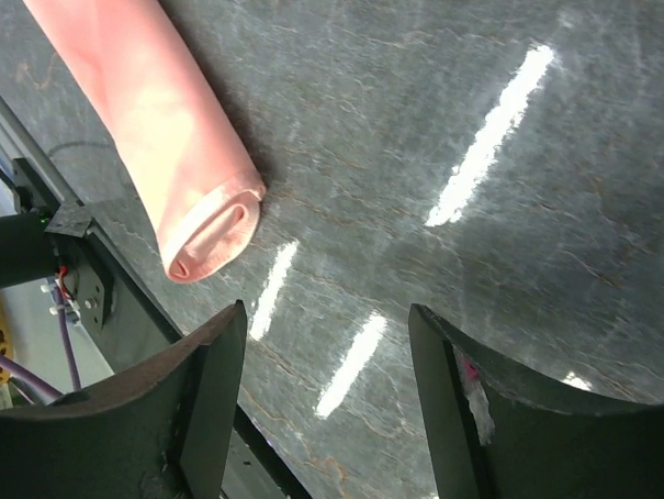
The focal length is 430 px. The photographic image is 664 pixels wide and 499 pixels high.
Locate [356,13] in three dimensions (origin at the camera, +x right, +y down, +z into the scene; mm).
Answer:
(9, -85, 154)

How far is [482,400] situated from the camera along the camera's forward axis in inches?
3.13

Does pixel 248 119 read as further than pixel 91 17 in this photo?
No

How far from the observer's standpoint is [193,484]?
9.3 cm

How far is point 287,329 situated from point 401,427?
0.245 feet

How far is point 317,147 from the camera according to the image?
181 mm

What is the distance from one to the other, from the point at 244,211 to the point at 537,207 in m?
0.130

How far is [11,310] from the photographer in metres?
0.649

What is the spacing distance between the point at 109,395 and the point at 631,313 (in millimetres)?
133

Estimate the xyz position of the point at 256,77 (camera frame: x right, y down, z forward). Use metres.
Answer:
(-0.034, -0.078, 0.195)

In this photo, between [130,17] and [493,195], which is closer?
[493,195]

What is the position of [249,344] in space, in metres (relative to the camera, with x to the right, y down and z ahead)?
(-0.048, 0.056, 0.251)

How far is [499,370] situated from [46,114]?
16.66 inches

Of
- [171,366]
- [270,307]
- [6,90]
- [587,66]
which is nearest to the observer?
[171,366]

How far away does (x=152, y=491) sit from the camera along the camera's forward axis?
0.238 feet

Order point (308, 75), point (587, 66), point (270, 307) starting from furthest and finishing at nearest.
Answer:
1. point (270, 307)
2. point (308, 75)
3. point (587, 66)

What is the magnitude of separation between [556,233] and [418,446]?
0.111 meters

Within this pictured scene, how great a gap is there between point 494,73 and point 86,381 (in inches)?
20.52

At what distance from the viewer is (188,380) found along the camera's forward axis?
9.2 centimetres

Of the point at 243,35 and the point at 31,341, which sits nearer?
the point at 243,35

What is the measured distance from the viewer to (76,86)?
12.54 inches

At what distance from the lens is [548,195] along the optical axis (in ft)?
0.418

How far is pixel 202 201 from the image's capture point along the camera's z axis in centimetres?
19.4
